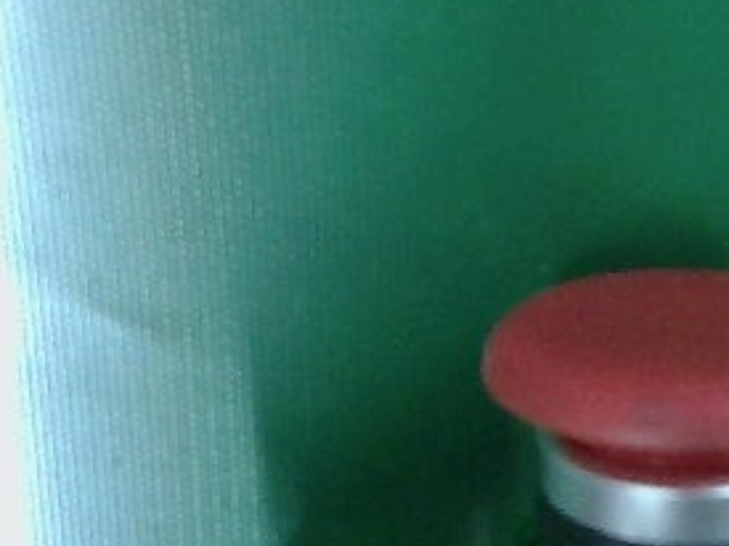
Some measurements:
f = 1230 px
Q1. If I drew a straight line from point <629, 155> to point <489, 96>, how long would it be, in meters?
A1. It comes to 0.018 m.

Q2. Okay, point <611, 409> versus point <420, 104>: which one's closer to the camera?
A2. Point <611, 409> is closer.

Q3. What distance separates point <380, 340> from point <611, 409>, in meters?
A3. The distance is about 0.036 m.

